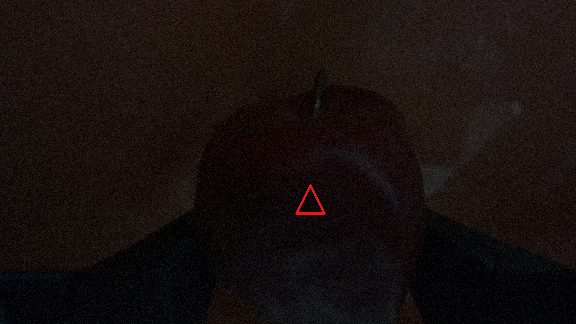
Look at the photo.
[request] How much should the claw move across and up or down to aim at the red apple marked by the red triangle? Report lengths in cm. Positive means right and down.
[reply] -0.5, -2.6
